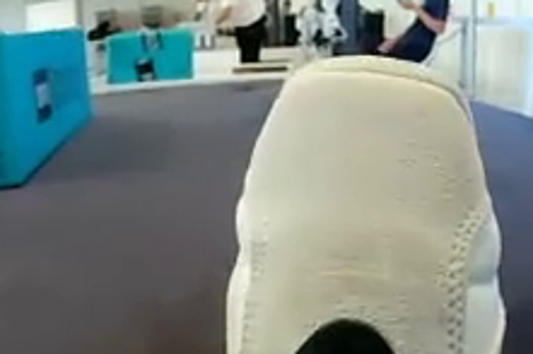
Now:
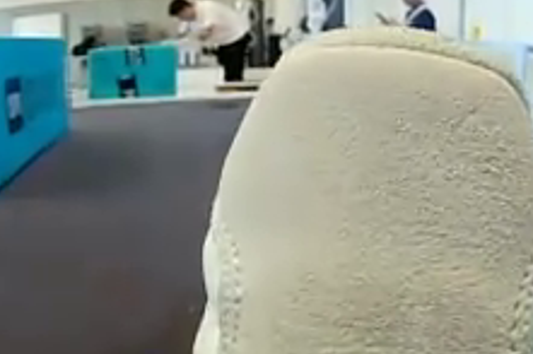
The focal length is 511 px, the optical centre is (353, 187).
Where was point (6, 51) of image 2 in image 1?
[32, 46]
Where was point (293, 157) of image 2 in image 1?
[299, 148]
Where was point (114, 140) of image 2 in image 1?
[137, 125]
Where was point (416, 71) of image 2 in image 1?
[381, 87]
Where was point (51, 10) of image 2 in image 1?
out of view
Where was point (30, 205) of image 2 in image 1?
[62, 189]
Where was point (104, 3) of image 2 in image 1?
out of view
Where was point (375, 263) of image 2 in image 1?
[353, 217]
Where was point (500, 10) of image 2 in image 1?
out of view
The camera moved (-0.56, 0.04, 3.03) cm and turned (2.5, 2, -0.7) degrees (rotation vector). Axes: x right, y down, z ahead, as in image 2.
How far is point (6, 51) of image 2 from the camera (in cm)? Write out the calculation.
Same point in image 1: (32, 46)
Lens distortion: too large to triangulate
Depth ≈ 39.8 cm
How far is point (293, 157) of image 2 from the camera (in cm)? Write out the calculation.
Same point in image 1: (299, 148)
Lens distortion: small
Without the rotation = (299, 148) rotated by (-2.5, -2, 0.7) degrees = (281, 169)
Shift in x = 281 − 293 = -12 px
Pixels from centre = 281 − 353 = -72 px
Depth = (focal length × move right − pixels from centre × move ahead) / shift = (511 × (-0.56) − (-72) × 3.03) / (-12) = (-286.16 − (-218.16)) / (-12) = -68 / (-12) = 5.7 cm
